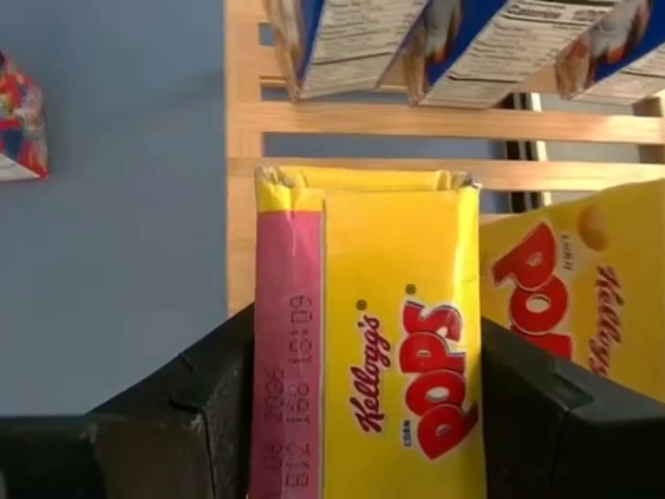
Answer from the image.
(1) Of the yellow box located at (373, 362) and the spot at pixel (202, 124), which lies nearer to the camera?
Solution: yellow box located at (373, 362)
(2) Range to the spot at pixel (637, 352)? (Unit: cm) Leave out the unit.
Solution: 10.1
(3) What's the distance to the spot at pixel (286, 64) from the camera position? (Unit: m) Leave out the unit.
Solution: 0.200
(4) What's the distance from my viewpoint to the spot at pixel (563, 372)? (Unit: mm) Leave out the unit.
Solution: 70
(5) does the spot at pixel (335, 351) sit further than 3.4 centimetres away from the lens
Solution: yes
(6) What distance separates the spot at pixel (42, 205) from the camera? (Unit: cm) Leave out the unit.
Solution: 33.6
